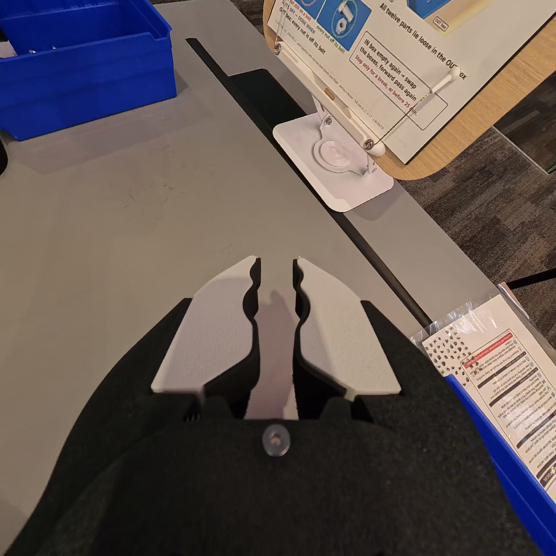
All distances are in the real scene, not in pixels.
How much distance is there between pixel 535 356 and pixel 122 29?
0.958 m

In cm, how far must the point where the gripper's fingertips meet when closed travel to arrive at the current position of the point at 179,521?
11.7

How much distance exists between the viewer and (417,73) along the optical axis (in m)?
0.241

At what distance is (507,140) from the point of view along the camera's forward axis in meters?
1.900

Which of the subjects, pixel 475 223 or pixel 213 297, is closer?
pixel 213 297

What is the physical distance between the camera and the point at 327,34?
28.3 cm

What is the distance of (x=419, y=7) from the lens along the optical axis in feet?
0.737

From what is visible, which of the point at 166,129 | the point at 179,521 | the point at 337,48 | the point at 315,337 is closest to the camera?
the point at 179,521

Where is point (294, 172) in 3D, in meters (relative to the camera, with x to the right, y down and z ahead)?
(0.030, -0.195, 0.431)

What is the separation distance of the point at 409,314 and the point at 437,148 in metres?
0.231

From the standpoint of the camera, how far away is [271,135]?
45.3cm

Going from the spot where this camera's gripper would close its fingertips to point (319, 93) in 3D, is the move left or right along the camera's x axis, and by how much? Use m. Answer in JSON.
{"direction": "right", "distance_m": 0.054}

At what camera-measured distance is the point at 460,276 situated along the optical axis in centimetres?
41.0

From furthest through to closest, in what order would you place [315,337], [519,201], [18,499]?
[519,201], [18,499], [315,337]

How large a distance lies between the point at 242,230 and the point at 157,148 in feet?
0.688

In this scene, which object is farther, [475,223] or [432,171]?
[475,223]

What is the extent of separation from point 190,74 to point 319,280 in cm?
58.8

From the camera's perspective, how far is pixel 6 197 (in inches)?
12.80

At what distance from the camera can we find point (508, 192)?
1.661m

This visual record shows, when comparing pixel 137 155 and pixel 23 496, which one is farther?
pixel 137 155

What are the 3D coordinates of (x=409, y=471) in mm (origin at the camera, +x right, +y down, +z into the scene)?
(25, 37, 45)

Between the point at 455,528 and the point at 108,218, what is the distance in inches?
16.83

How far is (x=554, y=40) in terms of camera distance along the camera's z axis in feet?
0.599

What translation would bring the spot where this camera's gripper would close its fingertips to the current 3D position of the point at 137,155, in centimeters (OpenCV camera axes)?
(-23.1, -19.2, 24.2)

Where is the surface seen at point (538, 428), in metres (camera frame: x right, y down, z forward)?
(0.376, 0.217, 0.337)

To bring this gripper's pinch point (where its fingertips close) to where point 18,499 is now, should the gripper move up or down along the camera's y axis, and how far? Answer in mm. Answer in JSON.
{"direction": "down", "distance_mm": 224}

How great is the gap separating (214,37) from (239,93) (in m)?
0.187
